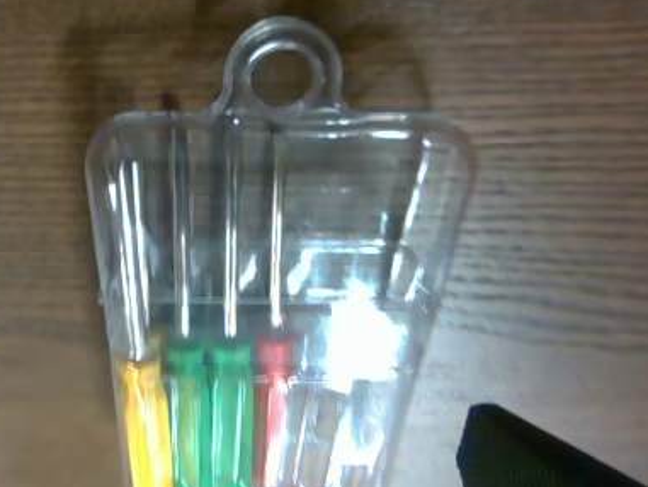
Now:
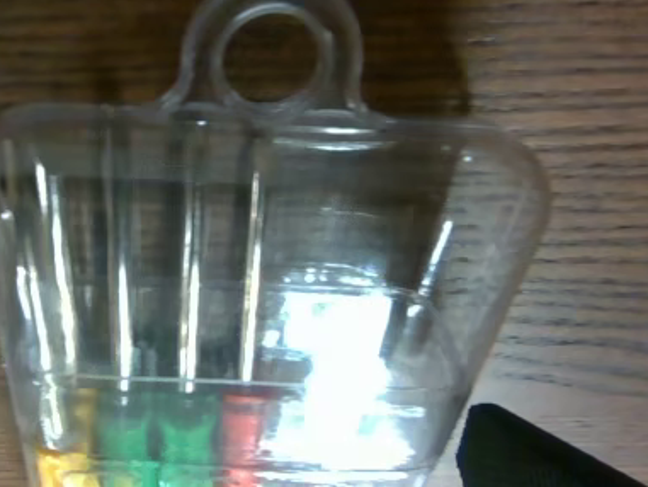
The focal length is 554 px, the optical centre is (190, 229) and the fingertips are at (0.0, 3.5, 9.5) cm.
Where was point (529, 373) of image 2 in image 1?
[466, 323]
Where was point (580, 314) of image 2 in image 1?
[500, 274]
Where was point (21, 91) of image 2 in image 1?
[91, 102]
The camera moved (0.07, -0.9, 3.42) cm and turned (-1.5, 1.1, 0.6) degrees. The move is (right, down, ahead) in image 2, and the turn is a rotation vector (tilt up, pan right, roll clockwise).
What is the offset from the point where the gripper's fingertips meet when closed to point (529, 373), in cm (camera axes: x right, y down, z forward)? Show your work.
Match in image 1: (466, 323)
Lens distortion: small
Without the rotation = (466, 323) rotated by (1.5, -1.1, -0.6) degrees = (453, 305)
Disparity in x = 453 − 529 = -76 px
Pixels from centre = 453 − 190 = 263 px
Depth = (focal length × move right − pixels from centre × move ahead) / disparity = (554 × 0.07 − 263 × 3.42) / (-76) = (38.78 − 899.46) / (-76) = -860.68 / (-76) = 11.3 cm
Right of the camera = (x − centre x) × depth / focal length = (529 − 190) × 11.3 / 554 = 6.9 cm
Down from the camera = (y − centre y) × depth / focal length = (373 − 229) × 11.3 / 554 = 2.9 cm
From the fingertips = (right, down, depth) − fingertips = (6.9, 2.9, 11.3) − (0.0, 3.5, 9.5) = (6.9, -0.6, 1.8) cm
If I closed now, would that point be between the fingertips? no
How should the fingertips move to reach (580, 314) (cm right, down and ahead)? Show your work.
Match in image 1: (500, 274)
Lens distortion: small
Without the rotation = (500, 274) rotated by (1.5, -1.1, -0.6) degrees = (486, 256)
Disparity in x = 486 − 580 = -94 px
Pixels from centre = 486 − 190 = 296 px
Depth = (focal length × move right − pixels from centre × move ahead) / disparity = (554 × 0.07 − 296 × 3.42) / (-94) = (38.78 − 1012.32) / (-94) = -973.54 / (-94) = 10.4 cm
Right of the camera = (x − centre x) × depth / focal length = (580 − 190) × 10.4 / 554 = 7.3 cm
Down from the camera = (y − centre y) × depth / focal length = (314 − 229) × 10.4 / 554 = 1.6 cm
From the fingertips = (right, down, depth) − fingertips = (7.3, 1.6, 10.4) − (0.0, 3.5, 9.5) = (7.3, -1.9, 0.9) cm
If I closed now, would that point be between the fingertips? no
